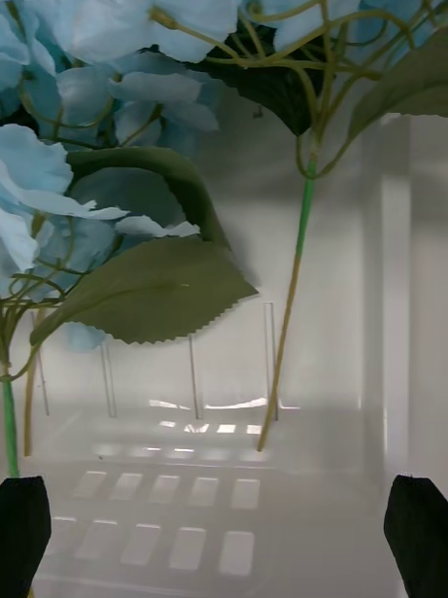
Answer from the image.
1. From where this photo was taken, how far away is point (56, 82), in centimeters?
15.7 centimeters
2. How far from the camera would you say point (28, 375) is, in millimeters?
257 millimeters
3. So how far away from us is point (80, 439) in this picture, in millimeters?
259 millimeters
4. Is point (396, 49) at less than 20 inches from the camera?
yep
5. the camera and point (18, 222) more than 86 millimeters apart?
yep
